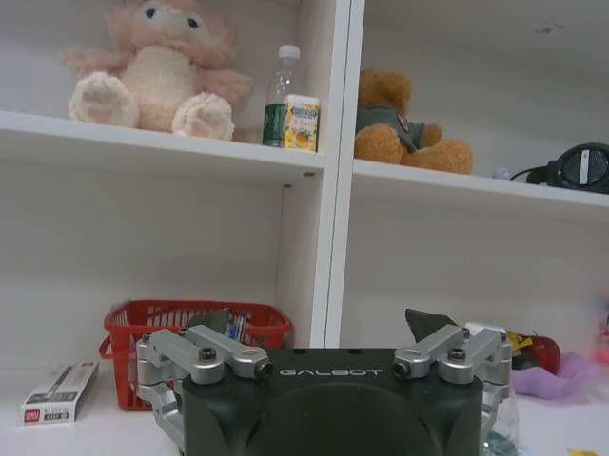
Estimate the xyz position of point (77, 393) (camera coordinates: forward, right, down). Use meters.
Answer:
(0.466, -0.281, 0.206)

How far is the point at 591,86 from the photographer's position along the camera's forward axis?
87.3cm

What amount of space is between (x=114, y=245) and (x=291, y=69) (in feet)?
1.32

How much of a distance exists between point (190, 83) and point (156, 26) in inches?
3.51

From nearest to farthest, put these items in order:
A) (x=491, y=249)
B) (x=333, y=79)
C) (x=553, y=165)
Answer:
(x=333, y=79) → (x=553, y=165) → (x=491, y=249)

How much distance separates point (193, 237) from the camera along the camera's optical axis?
2.129 ft

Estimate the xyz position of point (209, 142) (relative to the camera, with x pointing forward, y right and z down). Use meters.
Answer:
(0.424, -0.103, -0.100)

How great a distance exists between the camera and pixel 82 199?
60.5cm

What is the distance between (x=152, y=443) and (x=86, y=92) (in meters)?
0.40

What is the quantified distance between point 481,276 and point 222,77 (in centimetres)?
64.8

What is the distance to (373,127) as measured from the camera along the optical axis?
19.76 inches

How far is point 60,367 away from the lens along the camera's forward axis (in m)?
0.55

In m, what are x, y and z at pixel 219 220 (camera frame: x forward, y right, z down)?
(0.660, -0.143, -0.017)

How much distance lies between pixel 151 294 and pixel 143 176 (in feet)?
0.66

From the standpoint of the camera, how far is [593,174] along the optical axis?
0.62 metres

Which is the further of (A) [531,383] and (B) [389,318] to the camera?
(B) [389,318]

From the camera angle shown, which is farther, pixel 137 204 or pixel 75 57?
pixel 137 204

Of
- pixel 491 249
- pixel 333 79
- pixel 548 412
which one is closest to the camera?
pixel 333 79

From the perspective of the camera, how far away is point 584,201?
564 millimetres

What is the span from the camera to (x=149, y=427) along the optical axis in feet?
1.45

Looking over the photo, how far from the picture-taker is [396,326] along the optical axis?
751 millimetres

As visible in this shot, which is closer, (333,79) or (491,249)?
(333,79)

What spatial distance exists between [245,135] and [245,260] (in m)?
0.22
